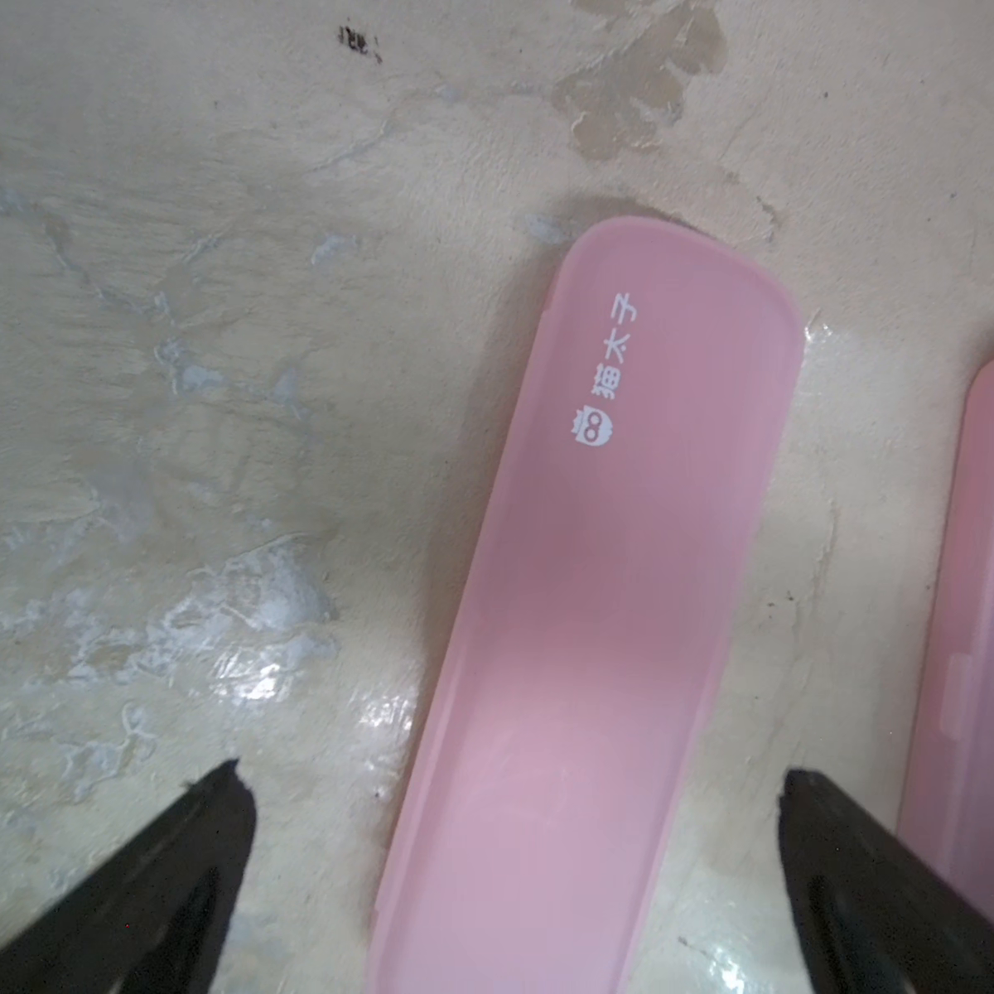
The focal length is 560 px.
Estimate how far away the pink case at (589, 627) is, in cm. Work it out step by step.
Actual span ≈ 7.5 cm
Edges: (464, 592), (722, 665)
Span in the image = sqrt((722 - 464)^2 + (665 - 592)^2) = 268 px
Depth = focal length * actual span / span in the image = 560 * 7.5 / 268 = 15.7 cm
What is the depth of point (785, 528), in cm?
17.6
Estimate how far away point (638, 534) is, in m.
0.149
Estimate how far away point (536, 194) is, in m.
0.160
